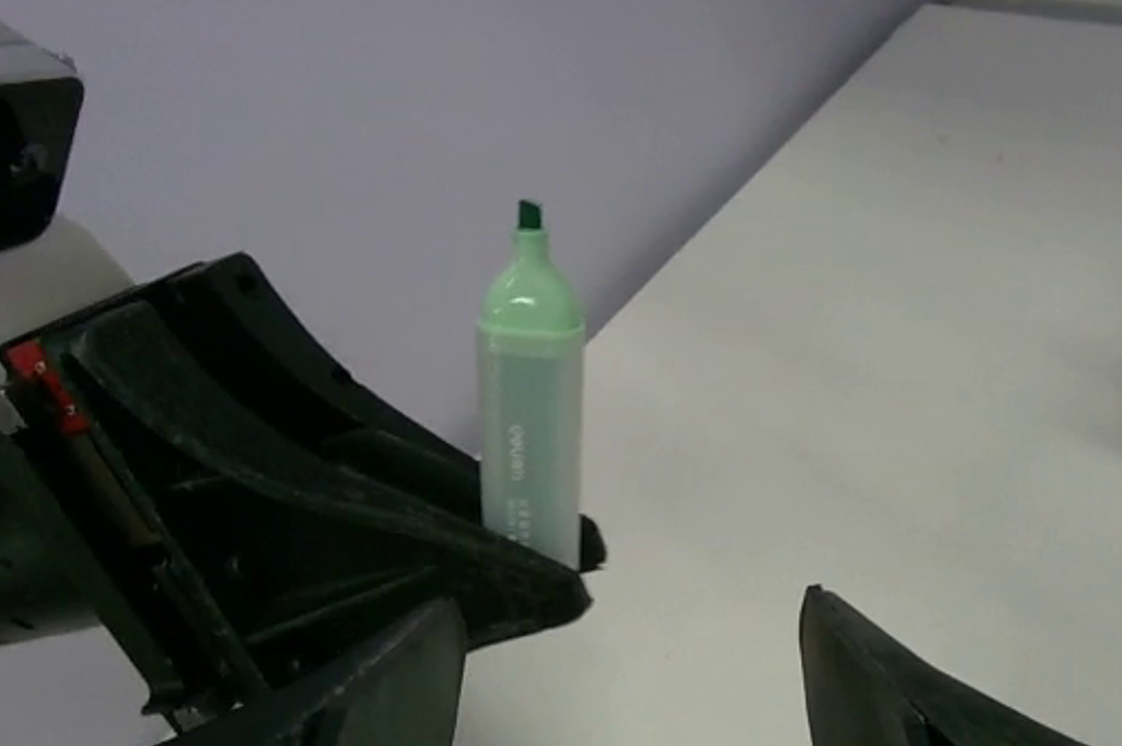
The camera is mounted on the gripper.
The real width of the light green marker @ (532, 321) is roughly 2.1 cm.
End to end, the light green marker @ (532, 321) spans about 7.6 cm.
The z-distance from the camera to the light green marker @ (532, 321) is 17.9 cm.
